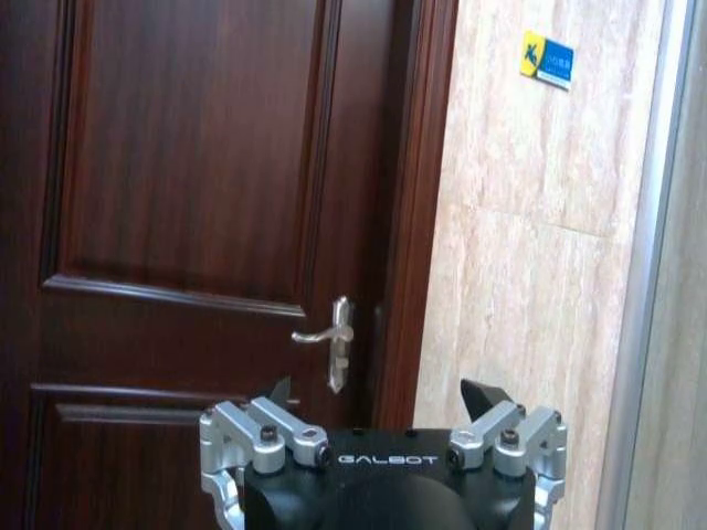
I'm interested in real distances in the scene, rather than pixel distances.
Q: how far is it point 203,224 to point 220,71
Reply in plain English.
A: Roughly 21 cm.
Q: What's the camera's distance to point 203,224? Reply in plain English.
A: Somewhere near 64 cm.
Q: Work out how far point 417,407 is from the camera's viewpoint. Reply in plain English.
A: 66 cm, roughly.
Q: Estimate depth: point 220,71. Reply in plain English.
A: It's roughly 64 cm from the lens.
